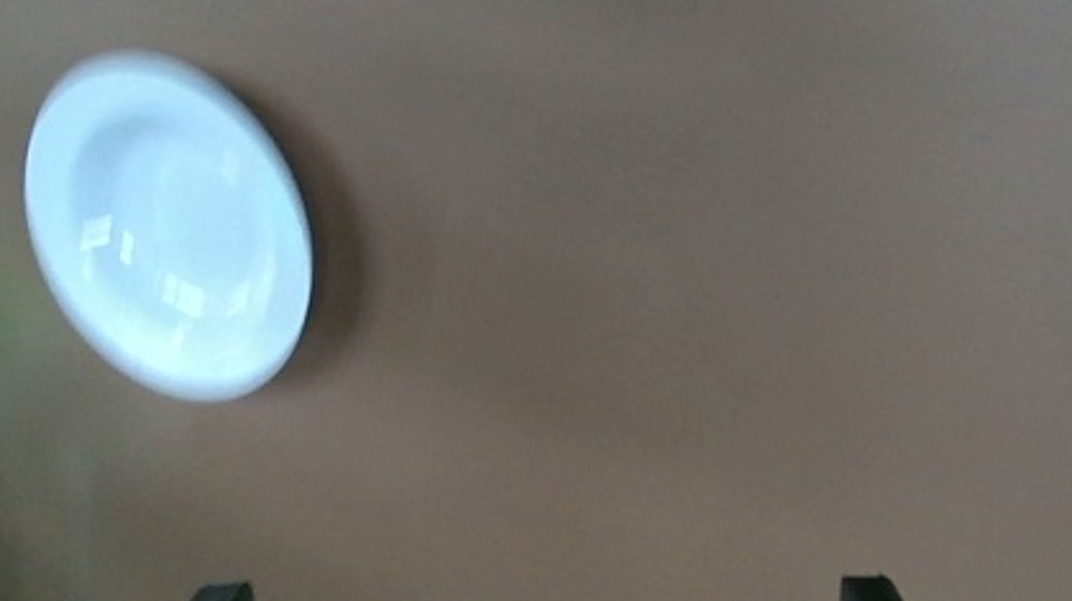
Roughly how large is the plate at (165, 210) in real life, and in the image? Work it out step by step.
Physical span ≈ 22.8 cm
Edges: (86, 62), (249, 389)
Span in the image = sqrt((249 - 86)^2 + (389 - 62)^2) = 365 px
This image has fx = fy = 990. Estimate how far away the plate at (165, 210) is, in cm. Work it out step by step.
Distance = focal length * physical span / span in the image = 990 * 22.8 / 365 = 61.8 cm
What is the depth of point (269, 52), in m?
0.598
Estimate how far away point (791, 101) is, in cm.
50.5
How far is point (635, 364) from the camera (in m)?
0.584
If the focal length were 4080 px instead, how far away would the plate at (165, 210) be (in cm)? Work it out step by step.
Distance = focal length * physical span / span in the image = 4080 * 22.8 / 365 = 254.9 cm
